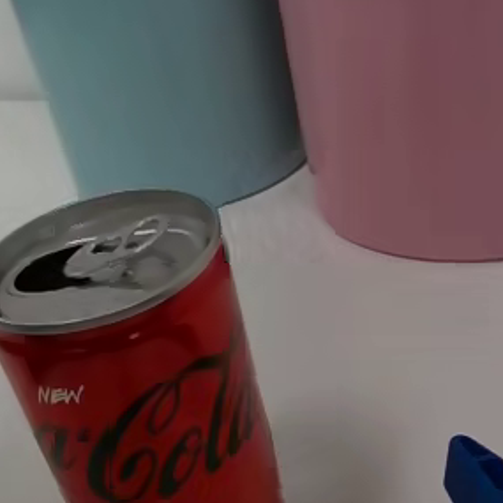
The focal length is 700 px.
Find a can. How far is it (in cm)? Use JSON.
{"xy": [138, 410], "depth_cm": 13.0}
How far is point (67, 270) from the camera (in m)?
0.140
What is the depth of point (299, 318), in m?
0.279
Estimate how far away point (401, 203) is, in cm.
28.6
